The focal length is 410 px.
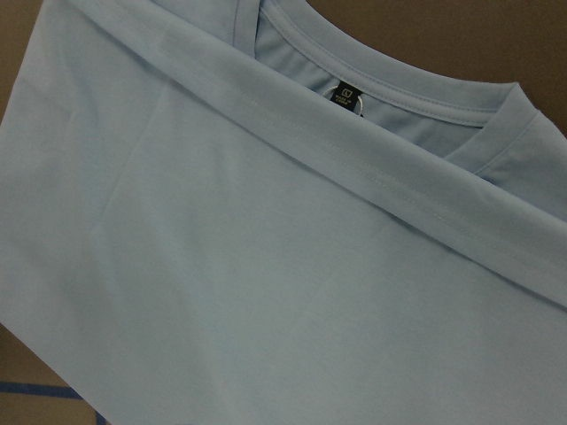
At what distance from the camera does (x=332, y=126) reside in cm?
26.1

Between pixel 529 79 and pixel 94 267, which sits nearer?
pixel 529 79

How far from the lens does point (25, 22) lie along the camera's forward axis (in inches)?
13.21

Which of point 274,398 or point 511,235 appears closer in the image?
point 511,235

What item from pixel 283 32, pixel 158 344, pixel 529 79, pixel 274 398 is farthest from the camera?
pixel 158 344

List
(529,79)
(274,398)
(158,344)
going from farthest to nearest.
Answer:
(158,344) → (274,398) → (529,79)

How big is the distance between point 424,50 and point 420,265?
0.13 m

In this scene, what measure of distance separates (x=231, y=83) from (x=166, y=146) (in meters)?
0.07

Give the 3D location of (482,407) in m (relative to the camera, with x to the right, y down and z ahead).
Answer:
(0.119, 0.118, 0.246)

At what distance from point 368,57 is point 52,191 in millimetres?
269

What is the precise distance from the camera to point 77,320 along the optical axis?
0.34 metres

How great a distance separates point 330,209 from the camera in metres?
0.27

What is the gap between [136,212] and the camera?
0.31m

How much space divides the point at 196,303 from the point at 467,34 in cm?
25.0

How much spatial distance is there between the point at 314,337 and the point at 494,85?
19.0cm

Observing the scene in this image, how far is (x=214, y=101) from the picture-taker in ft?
0.94

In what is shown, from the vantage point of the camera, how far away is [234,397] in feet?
0.98

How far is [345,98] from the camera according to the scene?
25.8cm

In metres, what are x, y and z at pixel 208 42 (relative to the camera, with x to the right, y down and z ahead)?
(-0.052, -0.116, 0.281)

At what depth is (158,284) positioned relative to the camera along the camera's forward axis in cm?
31.2

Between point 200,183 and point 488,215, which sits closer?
point 488,215

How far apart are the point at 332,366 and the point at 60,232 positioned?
0.796 ft

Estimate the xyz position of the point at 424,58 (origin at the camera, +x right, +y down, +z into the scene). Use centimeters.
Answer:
(8.2, -9.0, 24.1)
